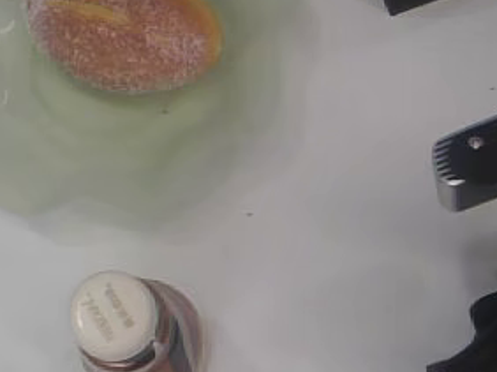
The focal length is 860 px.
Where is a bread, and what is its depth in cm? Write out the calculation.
Location: (127, 30)
Opposite edges: (25, 8), (220, 50)
Size in the image = √((220 - 25)² + (50 - 8)²) = 199 px
True size ≈ 11.0 cm
Distance from the camera = focal length · true size / size in the image = 860 · 11.0 / 199 = 47.5 cm
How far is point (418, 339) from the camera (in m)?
0.455
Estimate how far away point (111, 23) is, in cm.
45.0
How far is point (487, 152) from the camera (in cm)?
30.1
